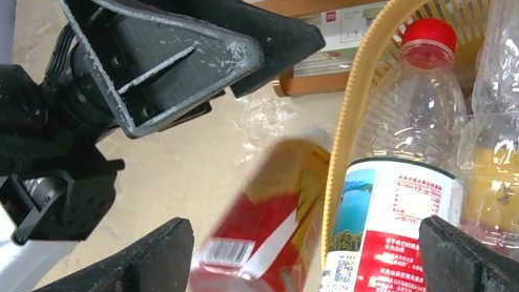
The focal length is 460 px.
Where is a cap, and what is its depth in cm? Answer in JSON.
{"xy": [433, 28], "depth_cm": 26.3}
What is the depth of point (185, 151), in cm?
68.4
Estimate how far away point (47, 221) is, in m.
0.333
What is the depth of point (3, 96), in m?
0.277
